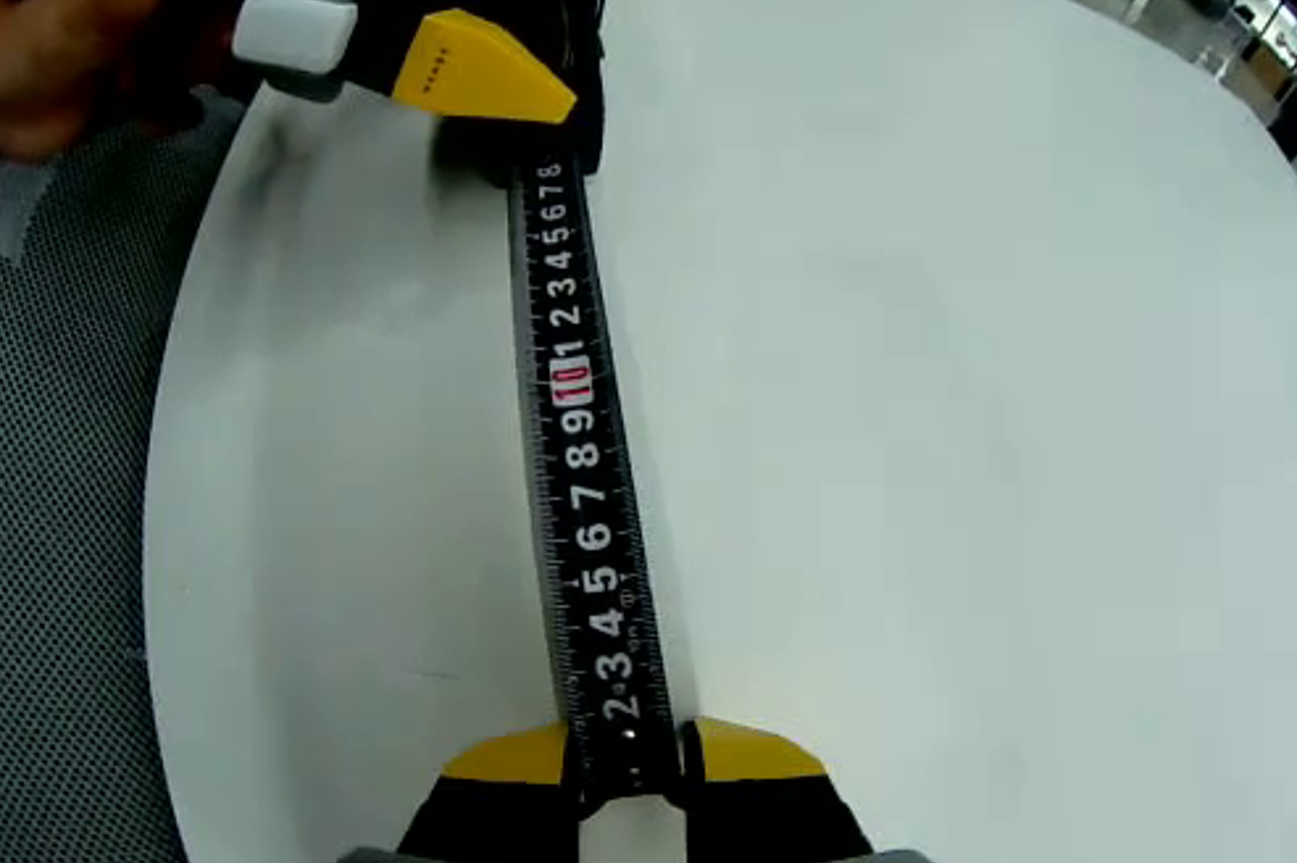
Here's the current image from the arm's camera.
<question>I'd like to know the width of the black tape measure.</question>
<answer>2 cm</answer>
<question>What's the depth to the black tape measure?</question>
<answer>12 cm</answer>
